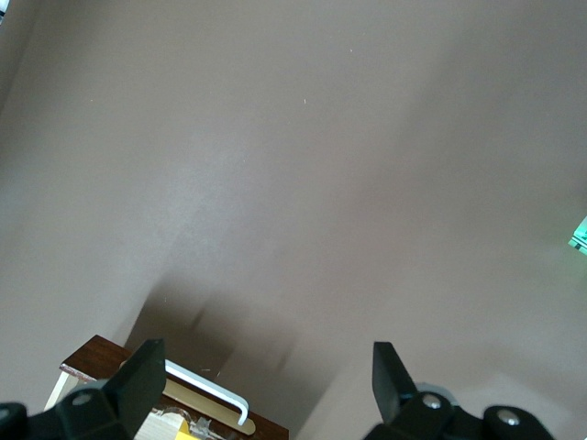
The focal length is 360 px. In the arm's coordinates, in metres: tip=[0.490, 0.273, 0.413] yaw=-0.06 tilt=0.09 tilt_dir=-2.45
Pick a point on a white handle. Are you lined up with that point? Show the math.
White handle: at (176, 371)
Where the gripper would land: (303, 212)
Offset right in the picture ~ -0.175 m
Offset up in the picture ~ -0.204 m
Picture right, in the arm's axes = (cos(yaw), sin(yaw)) = (cos(-0.06), sin(-0.06)) = (0.998, -0.060)
Picture up, in the arm's axes = (-sin(yaw), cos(yaw)) = (0.060, 0.998)
Move = offset right * picture right + offset up * picture up = -0.175 * (0.998, -0.060) + (-0.204) * (0.060, 0.998) = (-0.187, -0.193) m
Target = tip + move = (0.490, 0.273) + (-0.187, -0.193) = (0.303, 0.080) m
Distance to move = sqrt((-0.187)**2 + (-0.193)**2) = 0.269 m
Lined up (within 0.02 m)? 0.269 >= 0.02, so no
